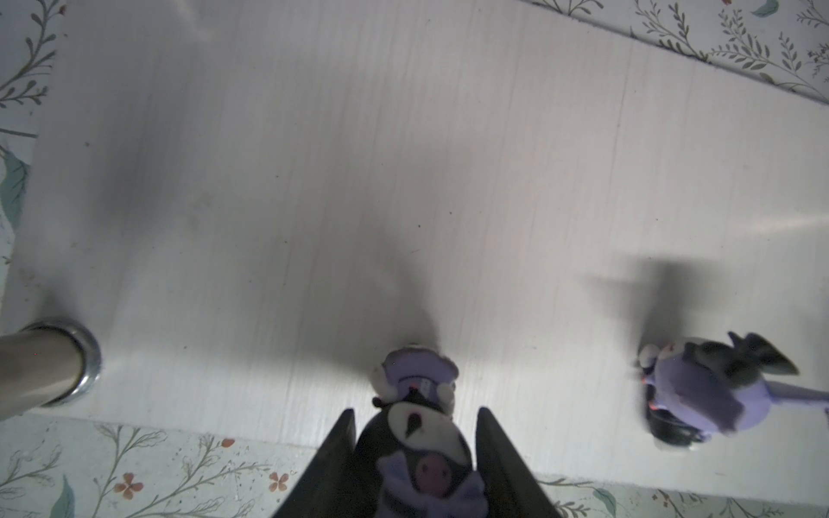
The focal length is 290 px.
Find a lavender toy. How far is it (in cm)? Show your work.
Position in the image: (709, 391)
Edges: (728, 345), (742, 430)
Size in the image = √((742 - 728)² + (430 - 345)²) = 86 px
Real size ≈ 3.0 cm
Depth = focal length × real size / size in the image = 290 × 3.0 / 86 = 10.1 cm
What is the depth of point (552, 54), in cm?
13.5
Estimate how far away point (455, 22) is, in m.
0.129
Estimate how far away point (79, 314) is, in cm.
11.0
